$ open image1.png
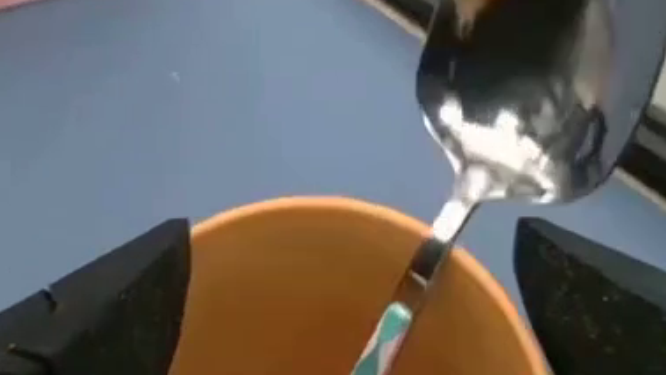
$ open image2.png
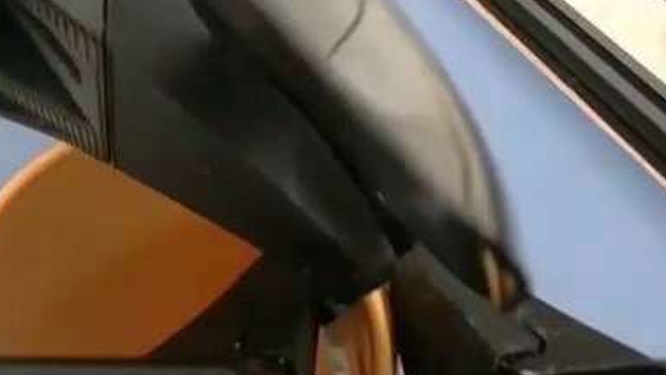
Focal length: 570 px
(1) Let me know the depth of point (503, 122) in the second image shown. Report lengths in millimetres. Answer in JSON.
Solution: {"estimate_mm": 241}
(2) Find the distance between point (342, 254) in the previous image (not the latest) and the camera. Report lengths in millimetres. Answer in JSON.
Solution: {"estimate_mm": 113}
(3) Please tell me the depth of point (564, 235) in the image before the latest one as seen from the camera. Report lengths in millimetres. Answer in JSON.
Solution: {"estimate_mm": 99}
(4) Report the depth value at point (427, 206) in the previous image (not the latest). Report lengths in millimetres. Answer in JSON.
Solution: {"estimate_mm": 221}
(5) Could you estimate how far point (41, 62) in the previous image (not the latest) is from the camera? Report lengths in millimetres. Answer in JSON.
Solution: {"estimate_mm": 286}
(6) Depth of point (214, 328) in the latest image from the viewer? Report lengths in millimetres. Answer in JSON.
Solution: {"estimate_mm": 64}
